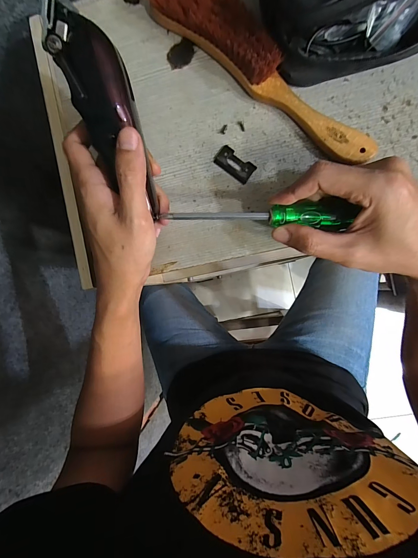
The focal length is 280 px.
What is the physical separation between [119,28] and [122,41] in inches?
0.56

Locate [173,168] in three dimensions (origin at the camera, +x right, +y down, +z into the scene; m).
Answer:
(-0.038, -0.117, 0.296)

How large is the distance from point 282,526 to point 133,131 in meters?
0.324

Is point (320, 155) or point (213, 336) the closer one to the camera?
point (320, 155)

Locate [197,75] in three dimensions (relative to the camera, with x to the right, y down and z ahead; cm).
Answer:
(-1.3, -20.9, 29.1)

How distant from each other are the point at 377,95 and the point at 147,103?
0.227 metres

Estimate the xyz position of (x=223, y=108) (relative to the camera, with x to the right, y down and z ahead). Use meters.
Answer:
(0.015, -0.174, 0.289)

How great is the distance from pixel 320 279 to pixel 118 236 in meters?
0.557

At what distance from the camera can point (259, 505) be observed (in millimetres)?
230

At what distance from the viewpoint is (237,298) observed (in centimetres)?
121.1

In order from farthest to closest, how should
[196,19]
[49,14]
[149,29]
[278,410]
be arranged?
[278,410]
[149,29]
[196,19]
[49,14]

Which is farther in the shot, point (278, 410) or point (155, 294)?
point (155, 294)

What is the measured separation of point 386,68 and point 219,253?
0.233 meters

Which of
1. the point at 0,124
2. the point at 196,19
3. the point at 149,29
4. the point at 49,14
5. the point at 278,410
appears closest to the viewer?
the point at 49,14

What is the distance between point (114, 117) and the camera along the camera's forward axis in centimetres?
21.7

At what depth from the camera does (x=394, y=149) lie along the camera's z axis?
273 mm

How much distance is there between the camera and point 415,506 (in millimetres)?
224

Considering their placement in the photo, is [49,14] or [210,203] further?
[210,203]

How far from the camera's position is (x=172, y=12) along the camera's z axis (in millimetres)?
261

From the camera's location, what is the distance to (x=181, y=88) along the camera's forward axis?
293 mm

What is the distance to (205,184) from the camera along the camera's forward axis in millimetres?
293

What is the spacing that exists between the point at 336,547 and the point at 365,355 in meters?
0.451

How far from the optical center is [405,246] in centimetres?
21.7
